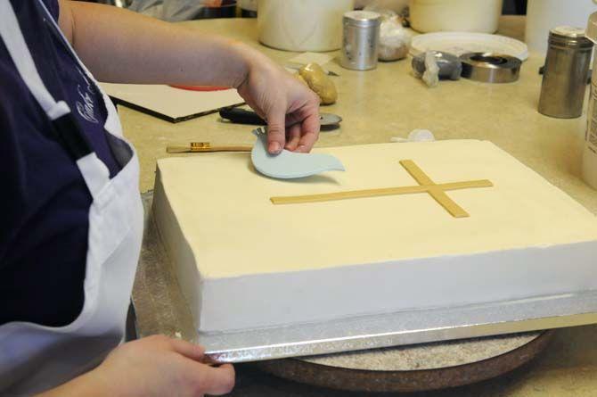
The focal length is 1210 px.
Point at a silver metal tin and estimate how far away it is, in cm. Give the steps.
Location: (565, 73)
Endpoints: (560, 118), (572, 28)
Span in the image = √((572 − 560)² + (118 − 28)²) = 91 px
Real span ≈ 13.1 cm
Depth = focal length × real span ÷ span in the image = 1210 × 13.1 ÷ 91 = 174.2 cm
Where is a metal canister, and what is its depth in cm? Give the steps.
Location: (360, 40)
Endpoints: (357, 70), (363, 11)
Span in the image = √((363 − 357)² + (70 − 11)²) = 59 px
Real span ≈ 9.5 cm
Depth = focal length × real span ÷ span in the image = 1210 × 9.5 ÷ 59 = 194.8 cm
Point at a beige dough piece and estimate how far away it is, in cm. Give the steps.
Location: (400, 190)
Endpoints: (270, 199), (493, 185)
Span in the image = √((493 − 270)² + (199 − 185)²) = 223 px
Real span ≈ 24.4 cm
Depth = focal length × real span ÷ span in the image = 1210 × 24.4 ÷ 223 = 132.4 cm
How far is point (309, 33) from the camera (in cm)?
204.7
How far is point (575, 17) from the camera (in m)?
1.985
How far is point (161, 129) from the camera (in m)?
1.654
